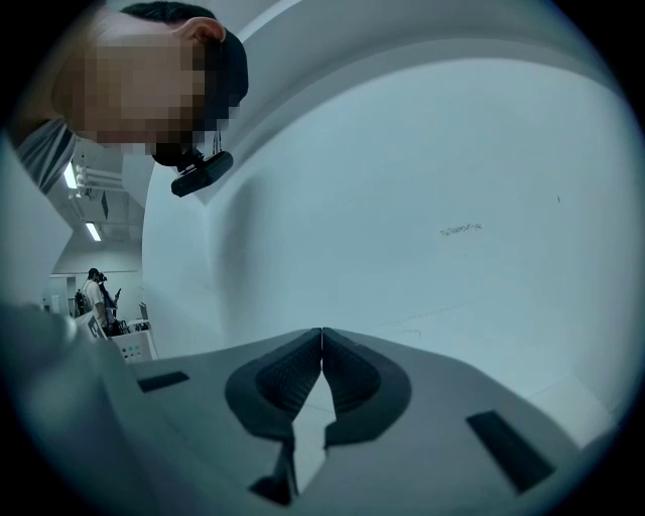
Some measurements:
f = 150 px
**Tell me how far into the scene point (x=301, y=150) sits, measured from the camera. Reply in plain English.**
The depth is 232 mm.

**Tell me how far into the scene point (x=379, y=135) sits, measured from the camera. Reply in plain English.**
The depth is 171 mm.

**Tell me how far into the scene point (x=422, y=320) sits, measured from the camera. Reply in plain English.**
The depth is 153 mm.

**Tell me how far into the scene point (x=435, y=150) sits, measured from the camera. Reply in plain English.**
The depth is 139 mm.

